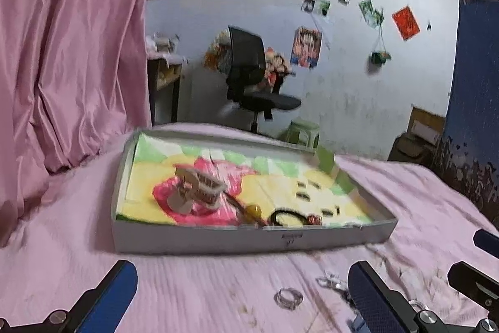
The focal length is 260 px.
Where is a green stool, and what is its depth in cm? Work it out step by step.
Pixel: (303, 132)
Opposite edges: (287, 129), (319, 136)
Apparent size = √((319 - 287)² + (136 - 129)²) = 33 px
Physical size ≈ 27.7 cm
Distance = focal length × physical size / apparent size = 260 × 27.7 / 33 = 218.2 cm
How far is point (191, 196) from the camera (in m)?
0.27
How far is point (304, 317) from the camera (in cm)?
17.3
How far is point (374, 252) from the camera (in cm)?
28.1
